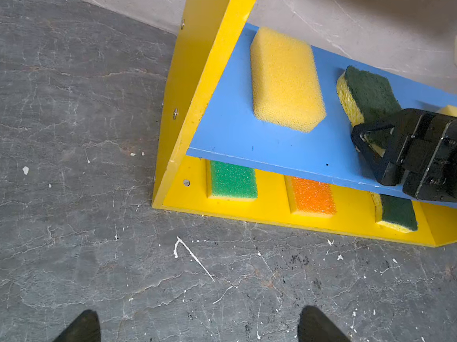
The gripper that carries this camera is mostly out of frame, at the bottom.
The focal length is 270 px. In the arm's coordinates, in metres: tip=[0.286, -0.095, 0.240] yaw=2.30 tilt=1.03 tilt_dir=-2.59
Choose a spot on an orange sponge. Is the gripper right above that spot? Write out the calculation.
Orange sponge: at (312, 196)
Where the gripper would land: (136, 340)
Gap right in the image ≈ 0.239 m
Gap up in the image ≈ 0.174 m
Image right, in the arm's axes = (cos(yaw), sin(yaw)) = (cos(2.30), sin(2.30)) = (-0.666, 0.746)
Image up, in the arm's axes = (-sin(yaw), cos(yaw)) = (-0.746, -0.666)
Move = gap right · image right + gap up · image up = 0.239 · (-0.666, 0.746) + 0.174 · (-0.746, -0.666) = (-0.289, 0.062) m
Target = tip + move = (0.286, -0.095) + (-0.289, 0.062) = (-0.003, -0.033) m
Length of the move = √((-0.289)² + 0.062²) = 0.296 m
Lined up (within 0.02 m)? 0.296 ≥ 0.02, so no
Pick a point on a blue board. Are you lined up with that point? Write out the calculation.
Blue board: at (232, 131)
Where the gripper would land: (136, 340)
Gap right in the image ≈ 0.059 m
Gap up in the image ≈ 0.162 m
Image right, in the arm's axes = (cos(yaw), sin(yaw)) = (cos(2.30), sin(2.30)) = (-0.666, 0.746)
Image up, in the arm's axes = (-sin(yaw), cos(yaw)) = (-0.746, -0.666)
Move = gap right · image right + gap up · image up = 0.059 · (-0.666, 0.746) + 0.162 · (-0.746, -0.666) = (-0.160, -0.064) m
Target = tip + move = (0.286, -0.095) + (-0.160, -0.064) = (0.126, -0.159) m
Length of the move = √((-0.160)² + (-0.064)²) = 0.172 m
Lined up (within 0.02 m)? 0.172 ≥ 0.02, so no
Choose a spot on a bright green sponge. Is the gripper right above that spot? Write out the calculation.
Bright green sponge: at (232, 180)
Where the gripper would land: (136, 340)
Gap right in the image ≈ 0.107 m
Gap up in the image ≈ 0.180 m
Image right, in the arm's axes = (cos(yaw), sin(yaw)) = (cos(2.30), sin(2.30)) = (-0.666, 0.746)
Image up, in the arm's axes = (-sin(yaw), cos(yaw)) = (-0.746, -0.666)
Move = gap right · image right + gap up · image up = 0.107 · (-0.666, 0.746) + 0.180 · (-0.746, -0.666) = (-0.206, -0.040) m
Target = tip + move = (0.286, -0.095) + (-0.206, -0.040) = (0.080, -0.135) m
Length of the move = √((-0.206)² + (-0.040)²) = 0.210 m
Lined up (within 0.02 m)? 0.210 ≥ 0.02, so no
